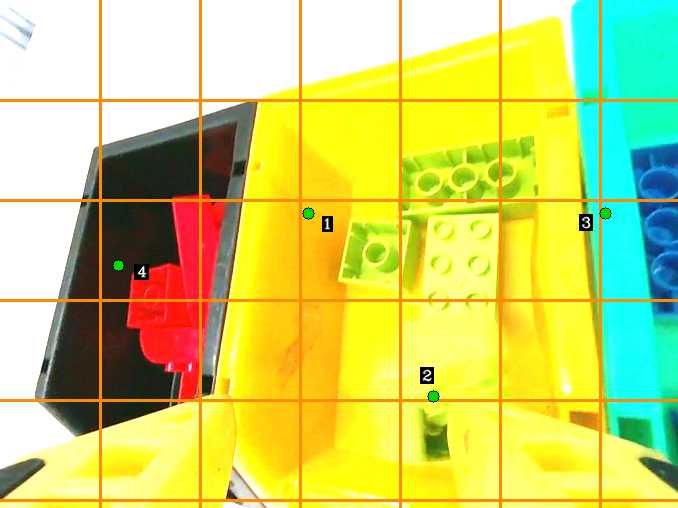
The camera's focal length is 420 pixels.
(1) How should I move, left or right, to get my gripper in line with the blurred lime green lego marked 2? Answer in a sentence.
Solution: Horizontally, the blurred lime green lego marked 2 is offset from the gripper to the right.
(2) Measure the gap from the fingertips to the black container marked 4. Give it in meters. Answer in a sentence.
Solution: The distance separating the black container marked 4 from the fingertips is 0.195 meters.
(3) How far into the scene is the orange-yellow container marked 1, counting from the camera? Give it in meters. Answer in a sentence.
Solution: Looking through the camera, the orange-yellow container marked 1 is about 0.196 meters away.
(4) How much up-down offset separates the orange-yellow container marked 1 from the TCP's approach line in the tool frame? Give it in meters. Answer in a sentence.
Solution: In the end effector frame, the vertical misalignment between the approach axis and the orange-yellow container marked 1 is 0.006 meters up.
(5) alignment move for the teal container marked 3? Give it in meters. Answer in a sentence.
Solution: The horizontal and vertical correction to target the teal container marked 3 is 0.070 meters to the right and 0.036 meters up.
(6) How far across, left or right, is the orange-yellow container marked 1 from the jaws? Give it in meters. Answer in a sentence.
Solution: The left/right gap between the gripper fingers and the orange-yellow container marked 1 measures 0.014 meters to the left.
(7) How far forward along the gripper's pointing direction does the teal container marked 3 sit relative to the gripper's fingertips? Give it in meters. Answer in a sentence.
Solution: To be level with the teal container marked 3, the gripper must still advance 0.034 meters.
